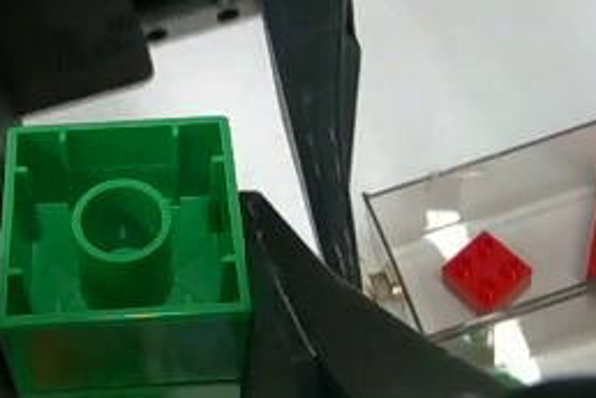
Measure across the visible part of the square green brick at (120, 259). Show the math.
Actual size ≈ 3.6 cm
Edge pixels: (113, 123), (127, 384)
Size in pixels = √((127 − 113)² + (384 − 123)²) = 261 px
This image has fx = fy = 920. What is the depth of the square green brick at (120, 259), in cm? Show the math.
Distance = focal length × actual size ÷ size in pixels = 920 × 3.6 ÷ 261 = 12.7 cm
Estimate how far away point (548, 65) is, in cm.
54.4
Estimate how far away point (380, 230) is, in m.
0.51
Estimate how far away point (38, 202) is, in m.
0.14
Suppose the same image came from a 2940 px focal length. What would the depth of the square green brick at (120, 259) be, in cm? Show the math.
Distance = focal length × actual size ÷ size in pixels = 2940 × 3.6 ÷ 261 = 40.6 cm
